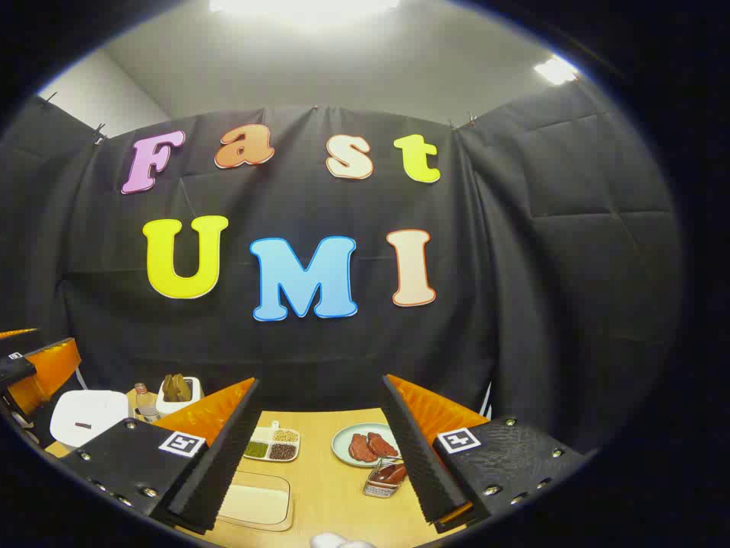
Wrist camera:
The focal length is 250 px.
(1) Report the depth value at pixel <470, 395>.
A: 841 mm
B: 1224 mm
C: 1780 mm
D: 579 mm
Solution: A
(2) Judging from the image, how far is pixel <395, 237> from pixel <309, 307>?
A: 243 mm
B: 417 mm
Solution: B
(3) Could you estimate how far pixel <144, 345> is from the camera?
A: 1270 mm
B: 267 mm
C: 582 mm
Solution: C
